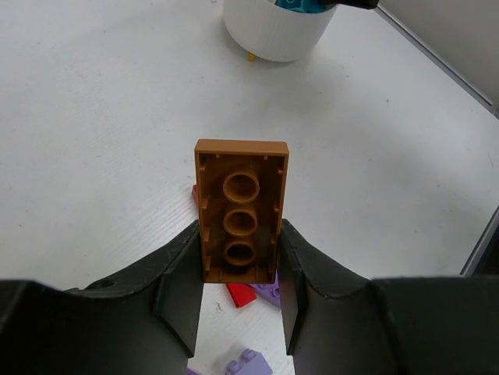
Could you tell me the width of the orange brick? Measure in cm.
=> 3.2
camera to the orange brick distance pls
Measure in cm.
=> 12.0
